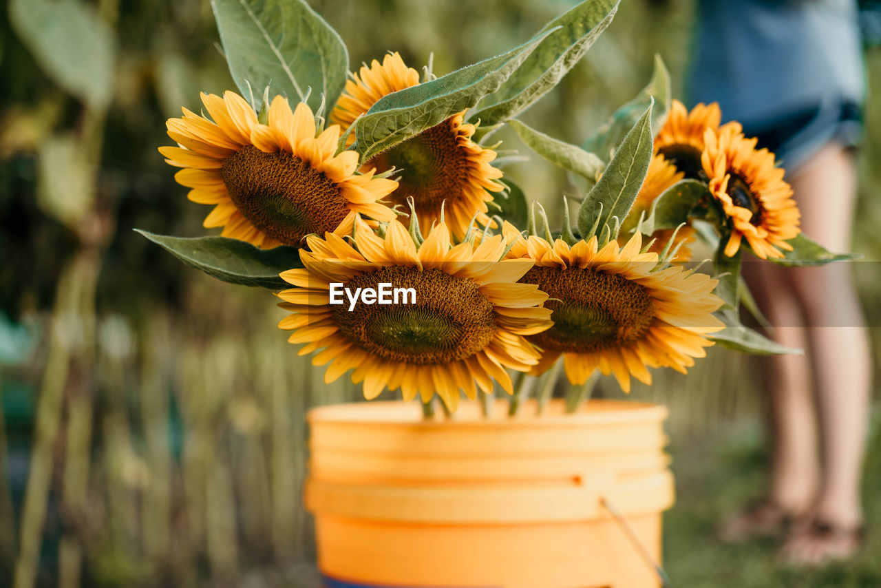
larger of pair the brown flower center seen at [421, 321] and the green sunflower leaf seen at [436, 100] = the green sunflower leaf
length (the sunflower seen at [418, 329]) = 18.8 centimetres
